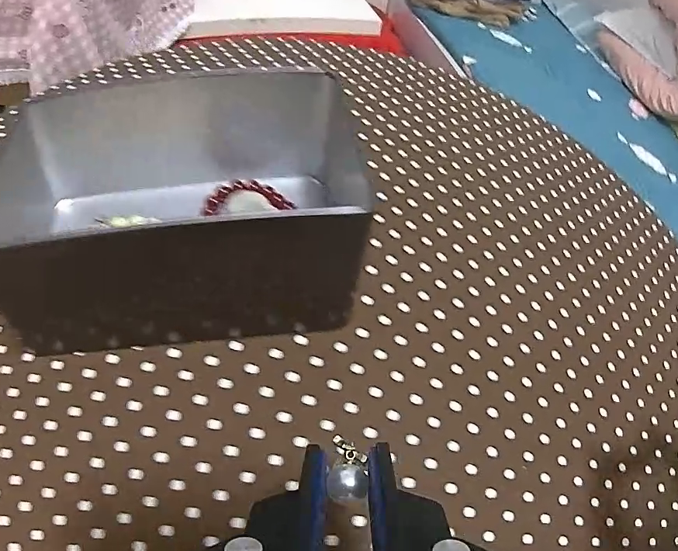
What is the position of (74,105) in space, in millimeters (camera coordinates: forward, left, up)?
(189, 121, 82)

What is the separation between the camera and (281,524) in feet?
0.28

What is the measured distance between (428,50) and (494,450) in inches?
49.73

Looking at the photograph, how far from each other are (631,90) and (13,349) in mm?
1549

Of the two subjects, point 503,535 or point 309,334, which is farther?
point 309,334

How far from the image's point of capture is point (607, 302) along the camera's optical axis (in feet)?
0.78

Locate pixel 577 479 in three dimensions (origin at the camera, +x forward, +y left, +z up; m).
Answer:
(0.173, -0.102, -0.085)

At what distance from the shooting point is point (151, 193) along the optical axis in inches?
9.46

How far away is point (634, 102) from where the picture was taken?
3.726 feet

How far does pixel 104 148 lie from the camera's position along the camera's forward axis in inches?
8.40

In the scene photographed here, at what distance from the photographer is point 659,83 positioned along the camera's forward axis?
1066mm

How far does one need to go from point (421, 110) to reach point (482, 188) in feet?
0.27

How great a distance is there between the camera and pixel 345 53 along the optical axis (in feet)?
1.21

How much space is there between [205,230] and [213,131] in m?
0.10

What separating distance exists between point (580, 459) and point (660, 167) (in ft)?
3.46

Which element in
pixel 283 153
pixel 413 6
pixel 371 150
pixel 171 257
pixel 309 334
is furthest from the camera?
pixel 413 6

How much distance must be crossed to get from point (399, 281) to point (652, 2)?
5.336 ft

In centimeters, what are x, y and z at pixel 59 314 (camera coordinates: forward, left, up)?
(16.1, 10.7, -1.2)

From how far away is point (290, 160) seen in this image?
246 millimetres

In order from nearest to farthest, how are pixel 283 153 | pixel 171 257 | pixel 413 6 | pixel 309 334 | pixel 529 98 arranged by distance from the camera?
pixel 171 257 → pixel 309 334 → pixel 283 153 → pixel 529 98 → pixel 413 6

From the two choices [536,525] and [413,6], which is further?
[413,6]

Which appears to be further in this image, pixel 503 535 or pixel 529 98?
pixel 529 98

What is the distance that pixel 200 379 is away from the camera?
18.4cm
